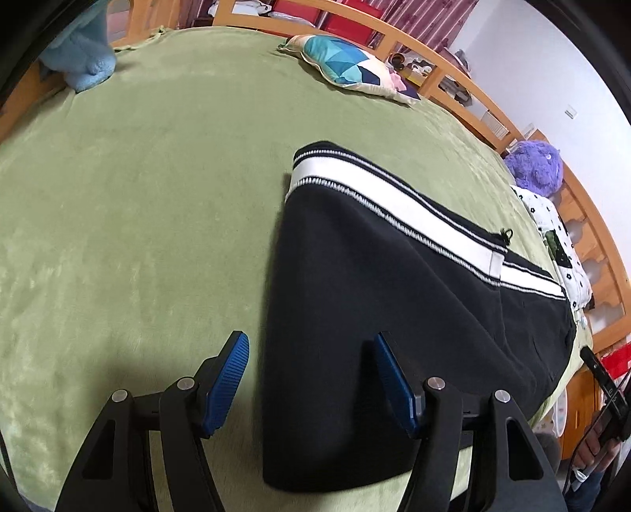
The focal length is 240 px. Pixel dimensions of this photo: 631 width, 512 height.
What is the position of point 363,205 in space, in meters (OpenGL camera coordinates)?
(0.038, 0.049, -0.168)

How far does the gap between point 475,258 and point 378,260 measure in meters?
0.135

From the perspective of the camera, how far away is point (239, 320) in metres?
0.142

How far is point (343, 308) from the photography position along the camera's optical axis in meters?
0.138

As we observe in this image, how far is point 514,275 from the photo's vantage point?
29.1cm

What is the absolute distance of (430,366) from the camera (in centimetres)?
14.9

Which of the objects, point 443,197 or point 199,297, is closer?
point 199,297

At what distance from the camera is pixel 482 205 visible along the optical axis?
42.2 centimetres

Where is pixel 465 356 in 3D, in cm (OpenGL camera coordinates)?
(12.2, -6.6, -15.7)

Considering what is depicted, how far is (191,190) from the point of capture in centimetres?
17.4

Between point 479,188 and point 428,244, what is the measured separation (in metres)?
0.462

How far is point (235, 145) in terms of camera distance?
0.217 metres

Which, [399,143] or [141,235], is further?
[399,143]

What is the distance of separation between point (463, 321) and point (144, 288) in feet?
0.761

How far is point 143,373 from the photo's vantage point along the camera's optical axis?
104mm

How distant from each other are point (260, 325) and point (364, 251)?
8.2cm

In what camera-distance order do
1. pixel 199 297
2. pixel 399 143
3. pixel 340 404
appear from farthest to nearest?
pixel 399 143 > pixel 199 297 > pixel 340 404

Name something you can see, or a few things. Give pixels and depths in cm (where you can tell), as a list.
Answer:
- green bed cover [138,217]: 14.5 cm
- purple plush [536,166]
- blue plush [83,59]
- colourful pillow [351,63]
- patterned cloth [560,236]
